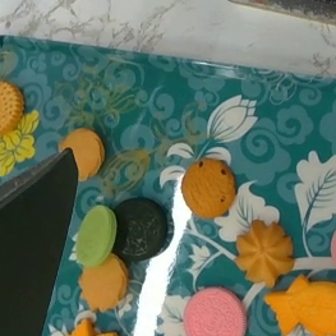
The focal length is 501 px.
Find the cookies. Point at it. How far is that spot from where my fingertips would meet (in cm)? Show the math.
Where the fingertips would meet: pixel (212, 165), depth ≈ 14.9 cm
Cookies: pixel (262, 252), depth ≈ 34.3 cm
Ahead = object depth - fingertip depth = 34.3 - 14.9 = 19.4 cm
Right of the fingertips ≈ 3.2 cm
Down from the fingertips ≈ 8.7 cm
Total distance = √(ahead² + right² + down²) = √(19.4² + 3.2² + 8.7²) = 21.5 cm
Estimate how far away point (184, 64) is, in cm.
39.6
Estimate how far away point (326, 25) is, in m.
0.39
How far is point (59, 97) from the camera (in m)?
0.42
